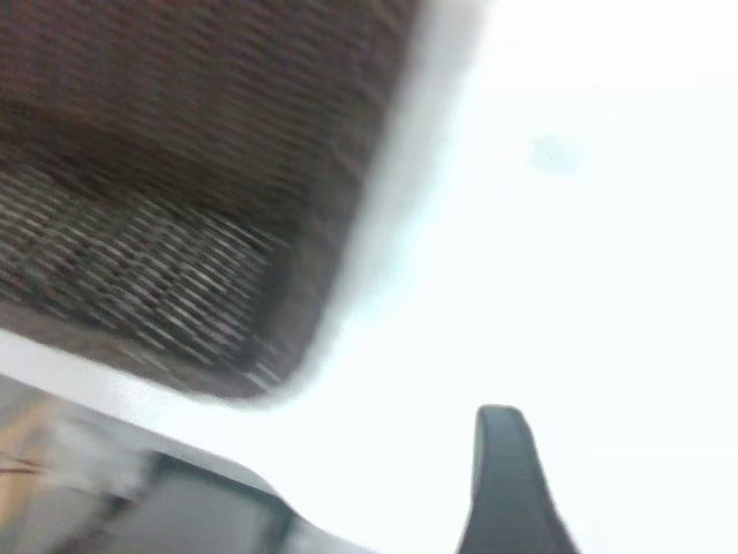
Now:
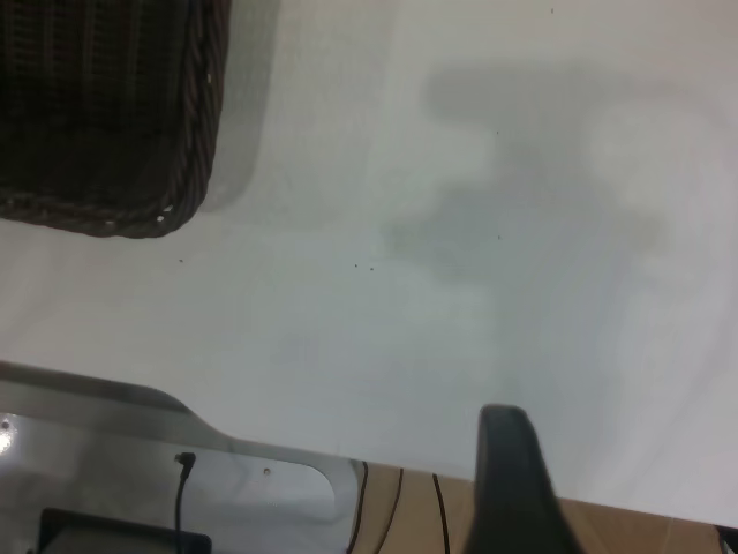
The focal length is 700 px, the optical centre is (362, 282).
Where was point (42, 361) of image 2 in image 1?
[136, 418]
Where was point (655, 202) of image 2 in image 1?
out of view
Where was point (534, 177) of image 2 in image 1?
out of view
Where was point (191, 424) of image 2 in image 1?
hidden
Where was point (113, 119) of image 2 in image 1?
[221, 191]
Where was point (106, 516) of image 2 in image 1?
[213, 472]
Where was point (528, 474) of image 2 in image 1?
on the gripper
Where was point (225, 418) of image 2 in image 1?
[319, 511]
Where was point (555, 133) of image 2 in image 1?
out of view
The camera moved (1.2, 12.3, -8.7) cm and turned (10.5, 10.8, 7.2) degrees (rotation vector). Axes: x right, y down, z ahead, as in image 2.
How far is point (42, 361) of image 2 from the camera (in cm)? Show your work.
In image 1: (136, 418)
Lens distortion: small
Corrected for the turn = (136, 418) rotated by (-10.5, -10.8, -7.2) degrees = (-10, 617)
Shift in y = 617 - 361 = 256 px
Pixels from centre = 617 - 282 = 335 px
Depth = (focal length * move down - pixels from centre * move ahead) / shift = (700 * 12.3 - 335 * (-8.7)) / 256 = (8610 - (-2914.5)) / 256 = 11524.5 / 256 = 45.0 cm
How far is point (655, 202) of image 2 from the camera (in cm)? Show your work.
In image 1: out of view, so can't triangulate
Depth ~ 41.2 cm
